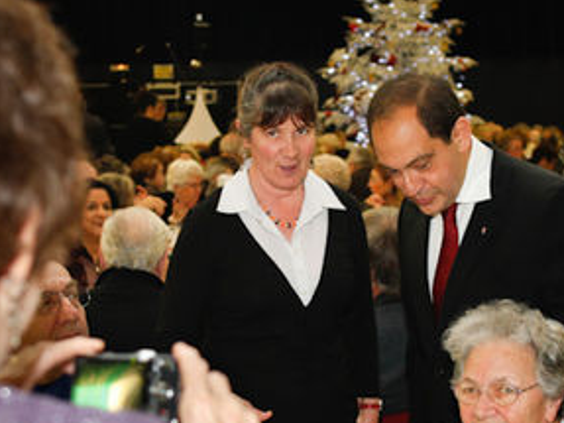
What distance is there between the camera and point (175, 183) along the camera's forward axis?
21.4ft

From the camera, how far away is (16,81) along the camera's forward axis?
2.73 ft

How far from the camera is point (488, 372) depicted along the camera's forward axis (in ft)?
8.28

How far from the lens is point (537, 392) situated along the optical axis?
2514 millimetres

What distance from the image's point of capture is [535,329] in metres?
2.58

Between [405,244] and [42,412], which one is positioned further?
[405,244]

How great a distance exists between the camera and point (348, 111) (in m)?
11.5

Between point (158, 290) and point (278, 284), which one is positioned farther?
point (158, 290)

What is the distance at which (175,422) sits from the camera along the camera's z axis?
93cm

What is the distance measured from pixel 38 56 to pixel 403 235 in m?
2.37

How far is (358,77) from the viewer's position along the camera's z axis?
1160cm

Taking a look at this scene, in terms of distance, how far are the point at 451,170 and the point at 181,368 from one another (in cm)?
201

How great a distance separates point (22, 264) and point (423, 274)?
7.44 ft

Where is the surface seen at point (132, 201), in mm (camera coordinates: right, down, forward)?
(-732, -46, 5938)

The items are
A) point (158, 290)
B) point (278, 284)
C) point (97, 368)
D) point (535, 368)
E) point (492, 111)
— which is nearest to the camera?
point (97, 368)

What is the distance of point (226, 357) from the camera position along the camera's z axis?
3164 mm

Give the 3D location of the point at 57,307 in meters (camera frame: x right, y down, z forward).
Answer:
(-0.56, 0.24, 3.03)

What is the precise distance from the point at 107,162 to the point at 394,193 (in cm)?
183

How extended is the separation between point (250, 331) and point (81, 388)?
7.15 feet

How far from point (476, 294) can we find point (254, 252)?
602 millimetres

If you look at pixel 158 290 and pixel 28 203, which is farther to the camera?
pixel 158 290

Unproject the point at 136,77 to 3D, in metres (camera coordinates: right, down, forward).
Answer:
(-1.99, -1.82, 16.68)

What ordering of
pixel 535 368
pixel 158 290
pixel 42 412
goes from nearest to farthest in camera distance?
1. pixel 42 412
2. pixel 535 368
3. pixel 158 290
